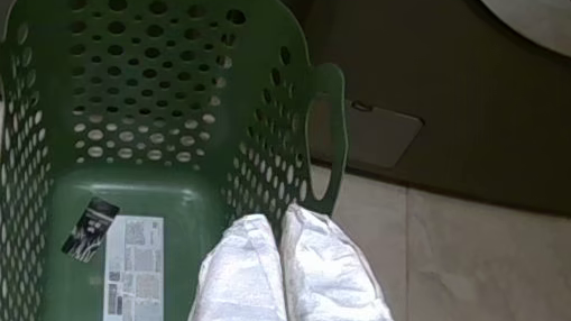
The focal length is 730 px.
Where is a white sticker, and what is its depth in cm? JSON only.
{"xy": [135, 284], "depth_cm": 89.0}
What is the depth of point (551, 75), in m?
0.79
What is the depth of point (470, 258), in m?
0.99
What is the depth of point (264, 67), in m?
0.76
